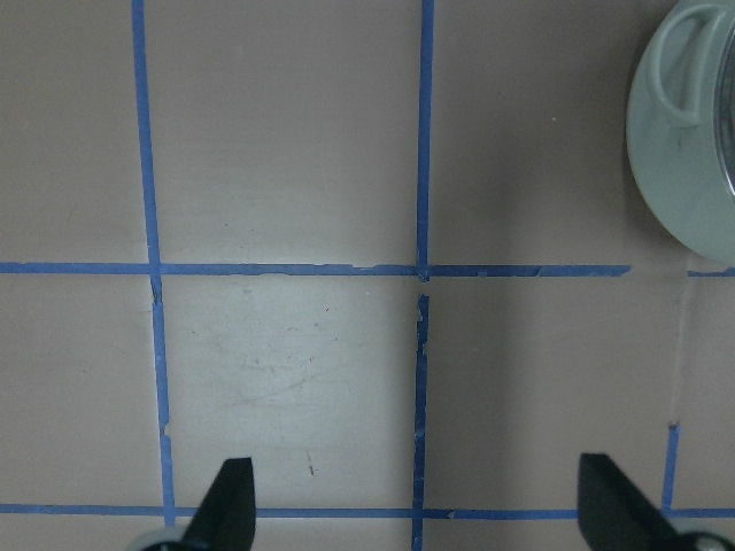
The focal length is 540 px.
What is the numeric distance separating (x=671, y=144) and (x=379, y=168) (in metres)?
0.216

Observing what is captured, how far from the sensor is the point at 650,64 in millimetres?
337

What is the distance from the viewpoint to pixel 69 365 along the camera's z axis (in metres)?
0.480

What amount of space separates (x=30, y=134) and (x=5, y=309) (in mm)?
154

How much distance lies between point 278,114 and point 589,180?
265 millimetres

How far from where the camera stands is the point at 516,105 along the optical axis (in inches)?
17.29

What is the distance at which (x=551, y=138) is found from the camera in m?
0.444

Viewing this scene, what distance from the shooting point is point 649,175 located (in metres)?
0.407

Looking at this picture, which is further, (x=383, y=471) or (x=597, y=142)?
(x=383, y=471)

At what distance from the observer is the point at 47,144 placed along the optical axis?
0.444m

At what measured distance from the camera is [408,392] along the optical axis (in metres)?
0.483

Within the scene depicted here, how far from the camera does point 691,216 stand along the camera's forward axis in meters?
0.396

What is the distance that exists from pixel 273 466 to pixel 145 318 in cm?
17.8

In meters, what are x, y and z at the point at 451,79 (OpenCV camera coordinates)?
(0.061, -0.158, 0.435)

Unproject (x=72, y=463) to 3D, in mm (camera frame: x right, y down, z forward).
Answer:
(-282, 175, 497)

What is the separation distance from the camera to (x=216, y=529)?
111 mm

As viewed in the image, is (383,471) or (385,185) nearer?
(385,185)

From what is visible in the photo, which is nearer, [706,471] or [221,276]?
[221,276]

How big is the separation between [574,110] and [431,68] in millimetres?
123

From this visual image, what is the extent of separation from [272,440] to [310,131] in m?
0.277

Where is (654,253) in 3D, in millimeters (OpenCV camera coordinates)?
(238, -18, 461)
